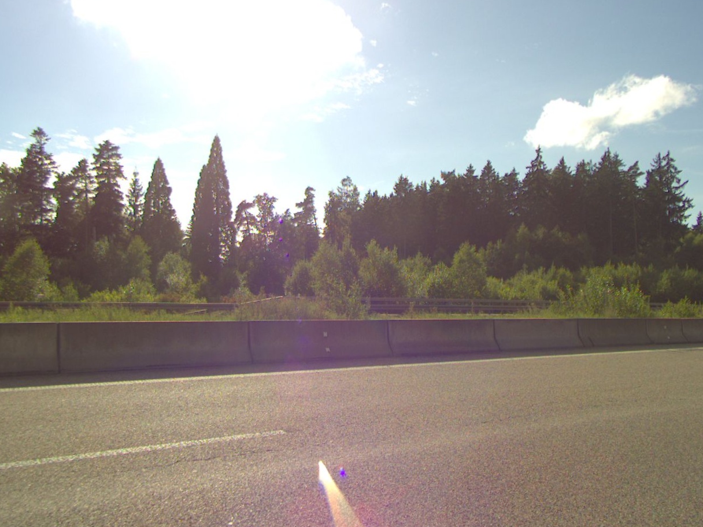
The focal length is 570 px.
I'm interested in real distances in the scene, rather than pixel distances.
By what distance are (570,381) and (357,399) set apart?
14.1ft

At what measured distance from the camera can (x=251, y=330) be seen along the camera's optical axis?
36.6 feet

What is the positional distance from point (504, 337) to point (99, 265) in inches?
2298

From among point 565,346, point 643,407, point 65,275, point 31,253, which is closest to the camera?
point 643,407

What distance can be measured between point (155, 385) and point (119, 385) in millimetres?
532

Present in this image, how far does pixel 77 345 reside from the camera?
915 cm

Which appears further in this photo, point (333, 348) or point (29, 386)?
point (333, 348)

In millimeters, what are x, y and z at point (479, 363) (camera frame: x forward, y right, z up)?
(11813, 2563, -1966)

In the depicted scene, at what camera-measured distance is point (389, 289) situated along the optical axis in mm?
43261

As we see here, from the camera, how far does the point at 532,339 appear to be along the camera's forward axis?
1596cm

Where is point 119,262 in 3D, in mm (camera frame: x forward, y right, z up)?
(64910, -27450, 140)

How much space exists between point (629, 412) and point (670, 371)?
5.03 metres

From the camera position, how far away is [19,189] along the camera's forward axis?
220 ft

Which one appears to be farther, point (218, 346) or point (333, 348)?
point (333, 348)

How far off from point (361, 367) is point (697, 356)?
356 inches

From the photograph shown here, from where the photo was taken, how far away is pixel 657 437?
20.5 ft

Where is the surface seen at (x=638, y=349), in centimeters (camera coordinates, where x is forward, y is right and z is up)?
(1586, 754, -221)

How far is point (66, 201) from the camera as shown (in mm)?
68823

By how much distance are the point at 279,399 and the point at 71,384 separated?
9.82ft

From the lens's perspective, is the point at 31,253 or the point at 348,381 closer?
the point at 348,381

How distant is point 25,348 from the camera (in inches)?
341

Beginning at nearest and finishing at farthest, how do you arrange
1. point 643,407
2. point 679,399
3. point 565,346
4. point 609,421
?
1. point 609,421
2. point 643,407
3. point 679,399
4. point 565,346

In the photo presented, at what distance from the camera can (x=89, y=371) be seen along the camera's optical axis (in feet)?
28.8
